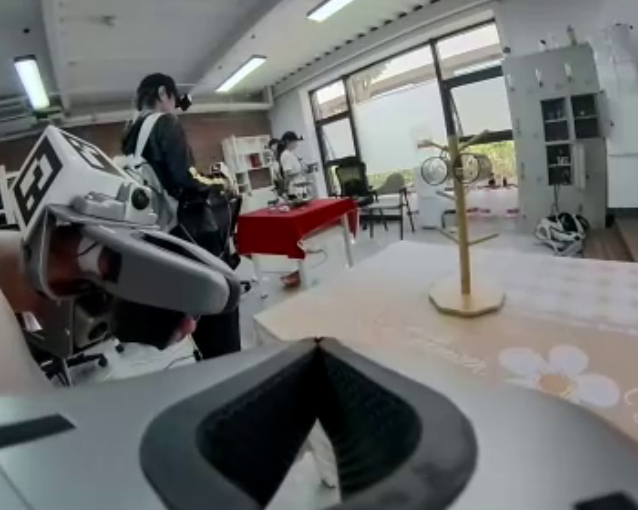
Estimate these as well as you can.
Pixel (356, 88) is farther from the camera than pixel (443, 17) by 1.62 m.
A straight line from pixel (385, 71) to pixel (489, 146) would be 2.02 m long.
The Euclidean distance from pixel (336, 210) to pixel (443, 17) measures 3.02 m.
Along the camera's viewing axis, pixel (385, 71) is 3.67 m out.
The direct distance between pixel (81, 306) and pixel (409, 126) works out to 4.33 m.
